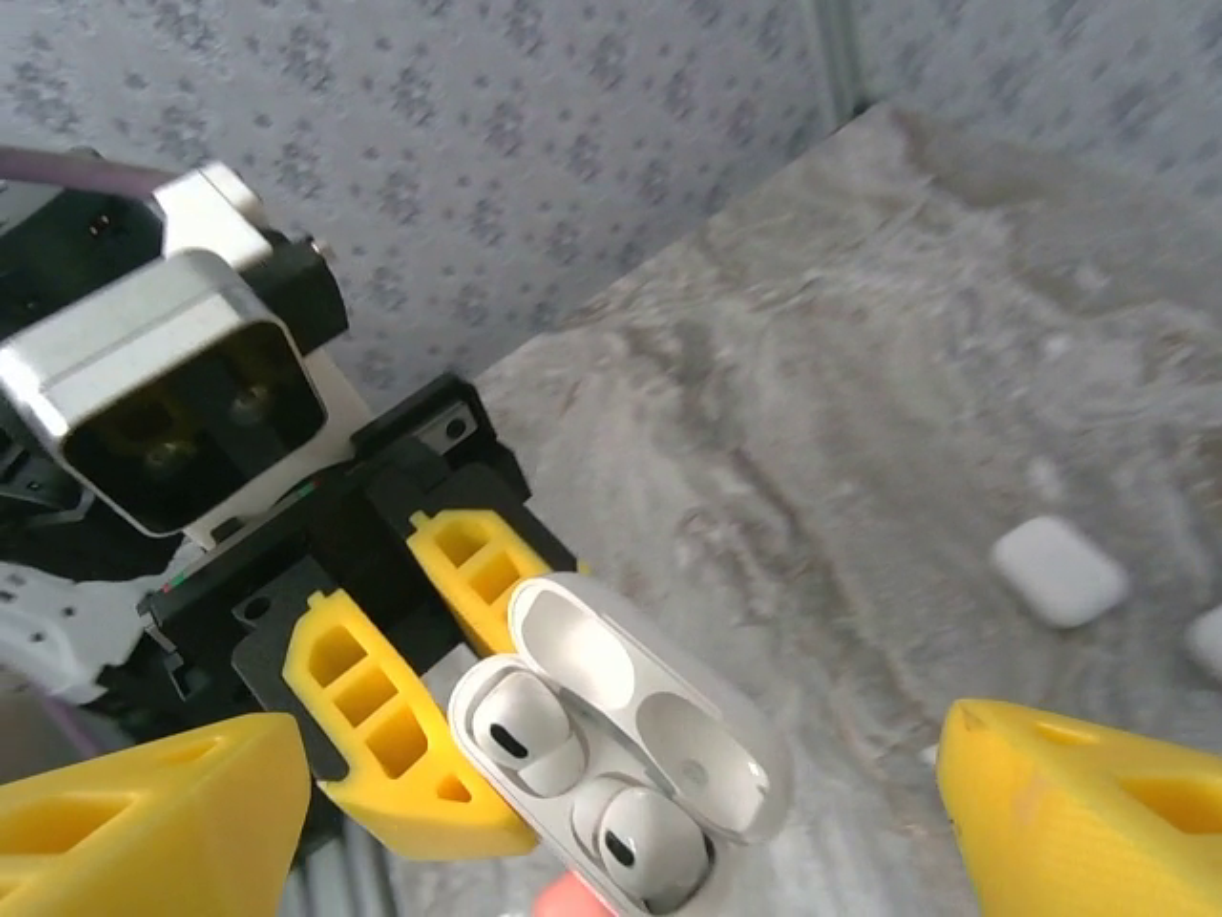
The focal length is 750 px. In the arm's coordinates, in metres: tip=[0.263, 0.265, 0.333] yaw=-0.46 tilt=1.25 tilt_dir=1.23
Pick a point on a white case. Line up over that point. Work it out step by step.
White case: pixel (694, 740)
Spot straight below the gripper: (709, 837)
Offset right in the picture ≈ 0.001 m
Offset up in the picture ≈ 0.014 m
Picture right, in the arm's axes = (cos(yaw), sin(yaw)) = (cos(-0.46), sin(-0.46)) = (0.896, -0.444)
Picture up, in the arm's axes = (-sin(yaw), cos(yaw)) = (0.444, 0.896)
Move = offset right × picture right + offset up × picture up = 0.001 × (0.896, -0.444) + 0.014 × (0.444, 0.896) = (0.007, 0.012) m
New position = tip + move = (0.263, 0.265) + (0.007, 0.012) = (0.270, 0.277) m
Length of the move = √(0.007² + 0.012²) = 0.014 m
Lined up before the move (within 0.02 m)? 0.014 < 0.02, so yes
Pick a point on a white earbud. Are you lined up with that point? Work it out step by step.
White earbud: pixel (520, 725)
Spot straight below the gripper: (709, 837)
Offset right in the picture ≈ -0.028 m
Offset up in the picture ≈ 0.018 m
Picture right, in the arm's axes = (cos(yaw), sin(yaw)) = (cos(-0.46), sin(-0.46)) = (0.896, -0.444)
Picture up, in the arm's axes = (-sin(yaw), cos(yaw)) = (0.444, 0.896)
Move = offset right × picture right + offset up × picture up = -0.028 × (0.896, -0.444) + 0.018 × (0.444, 0.896) = (-0.017, 0.029) m
New position = tip + move = (0.263, 0.265) + (-0.017, 0.029) = (0.246, 0.294) m
Length of the move = √((-0.017)² + 0.029²) = 0.034 m
Lined up (within 0.02 m)? 0.034 ≥ 0.02, so no
